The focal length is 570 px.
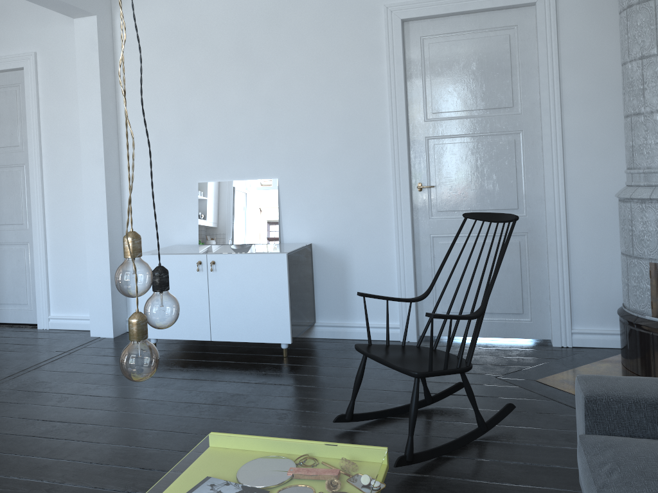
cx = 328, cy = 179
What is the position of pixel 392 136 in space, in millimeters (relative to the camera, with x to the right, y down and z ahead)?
(467, -312, 4134)

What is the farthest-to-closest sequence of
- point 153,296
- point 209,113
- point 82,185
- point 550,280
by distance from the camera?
point 82,185
point 209,113
point 550,280
point 153,296

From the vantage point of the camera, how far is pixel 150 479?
2.38m

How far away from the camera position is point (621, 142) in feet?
12.3

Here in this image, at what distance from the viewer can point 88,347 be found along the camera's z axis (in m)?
4.41

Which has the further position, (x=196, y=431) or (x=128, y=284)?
(x=196, y=431)

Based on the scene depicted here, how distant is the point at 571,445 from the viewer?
249cm

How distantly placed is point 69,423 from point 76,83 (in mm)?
3005

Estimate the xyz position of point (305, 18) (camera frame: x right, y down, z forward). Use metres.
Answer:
(-0.18, -1.23, 4.34)

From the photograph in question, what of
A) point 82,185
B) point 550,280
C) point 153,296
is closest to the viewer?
point 153,296

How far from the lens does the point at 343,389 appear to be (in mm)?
3265

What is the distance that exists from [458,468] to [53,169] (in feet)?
13.8

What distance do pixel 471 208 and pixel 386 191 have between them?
24.6 inches

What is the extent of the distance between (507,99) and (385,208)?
1.17m

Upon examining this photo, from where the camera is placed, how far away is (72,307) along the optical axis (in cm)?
499

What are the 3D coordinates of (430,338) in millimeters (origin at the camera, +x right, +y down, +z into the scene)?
(433, 679, 2406)

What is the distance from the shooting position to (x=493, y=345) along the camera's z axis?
3.96m

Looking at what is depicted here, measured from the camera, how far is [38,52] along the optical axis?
16.5ft

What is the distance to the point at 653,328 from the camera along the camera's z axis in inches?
124

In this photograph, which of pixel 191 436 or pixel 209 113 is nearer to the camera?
pixel 191 436

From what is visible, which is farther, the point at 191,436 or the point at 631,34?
the point at 631,34

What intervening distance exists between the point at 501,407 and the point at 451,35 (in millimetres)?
2505

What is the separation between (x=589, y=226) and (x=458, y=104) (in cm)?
121
